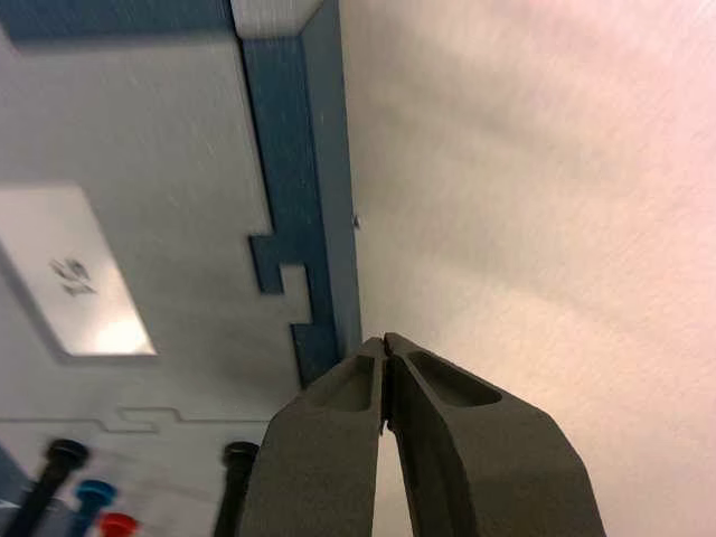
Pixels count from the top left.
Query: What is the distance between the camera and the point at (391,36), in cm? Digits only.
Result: 15.3
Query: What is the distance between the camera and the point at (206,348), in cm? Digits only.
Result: 11.7
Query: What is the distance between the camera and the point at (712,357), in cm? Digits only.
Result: 23.3
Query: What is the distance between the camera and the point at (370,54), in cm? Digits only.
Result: 15.6
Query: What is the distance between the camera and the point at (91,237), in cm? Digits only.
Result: 9.8
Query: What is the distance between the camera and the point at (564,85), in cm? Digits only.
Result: 15.9
